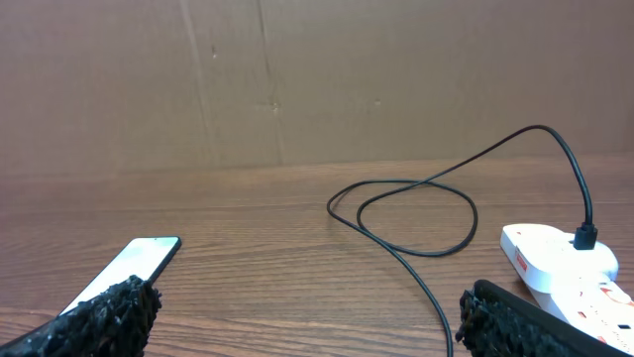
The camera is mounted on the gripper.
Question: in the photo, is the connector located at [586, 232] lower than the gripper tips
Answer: No.

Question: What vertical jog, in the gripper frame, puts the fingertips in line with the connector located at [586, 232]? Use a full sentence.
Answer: The up/down offset of the connector located at [586, 232] from the tool axis, in the gripper frame, is 81 millimeters down.

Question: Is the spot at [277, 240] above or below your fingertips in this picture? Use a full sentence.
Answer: In the picture, the spot at [277, 240] is above the fingertips.

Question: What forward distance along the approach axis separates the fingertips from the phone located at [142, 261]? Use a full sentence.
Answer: Along the tool axis, the phone located at [142, 261] sits beyond the tool tip by 250 millimeters.

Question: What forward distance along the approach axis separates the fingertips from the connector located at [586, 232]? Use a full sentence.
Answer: Along the tool axis, the connector located at [586, 232] sits beyond the tool tip by 152 millimeters.

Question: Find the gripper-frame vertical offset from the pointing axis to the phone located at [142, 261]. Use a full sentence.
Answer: The up/down move of the end effector in its own frame that lines it up with the phone located at [142, 261] is 193 millimeters down.

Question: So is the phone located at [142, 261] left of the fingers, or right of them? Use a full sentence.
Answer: Horizontally, the phone located at [142, 261] is offset from the gripper to the left.

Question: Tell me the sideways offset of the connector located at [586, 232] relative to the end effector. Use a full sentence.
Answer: The lateral offset of the connector located at [586, 232] from the gripper fingertips is 226 millimeters to the right.

